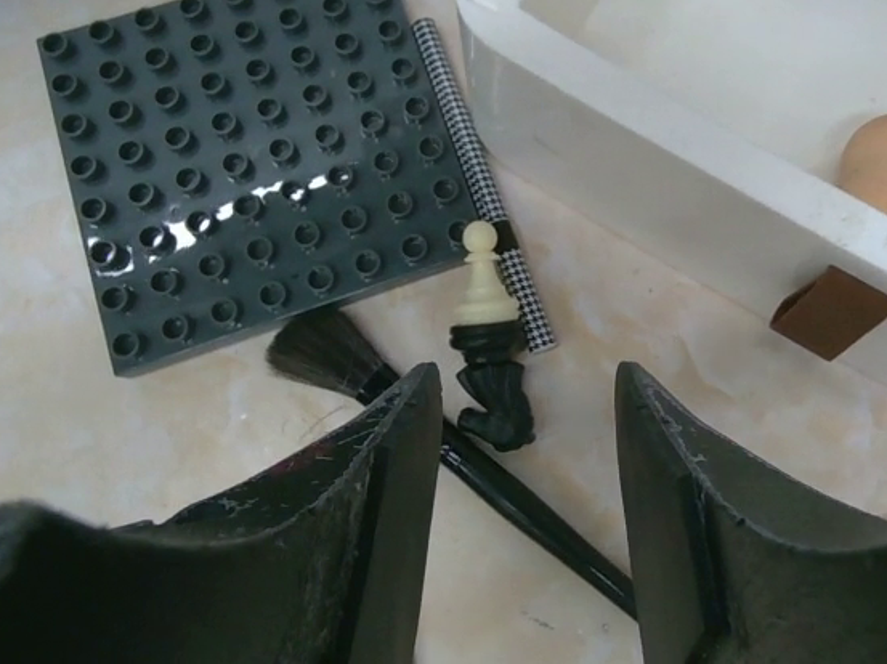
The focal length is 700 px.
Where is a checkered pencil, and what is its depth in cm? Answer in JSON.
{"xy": [485, 183], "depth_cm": 23.9}
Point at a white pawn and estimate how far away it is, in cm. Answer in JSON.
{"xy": [481, 271], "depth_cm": 22.3}
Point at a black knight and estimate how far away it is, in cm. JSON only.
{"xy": [496, 395], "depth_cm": 22.0}
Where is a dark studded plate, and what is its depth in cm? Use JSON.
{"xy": [244, 151], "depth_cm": 23.8}
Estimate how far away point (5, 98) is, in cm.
24.9
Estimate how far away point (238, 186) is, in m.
0.235
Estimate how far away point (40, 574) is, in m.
0.033
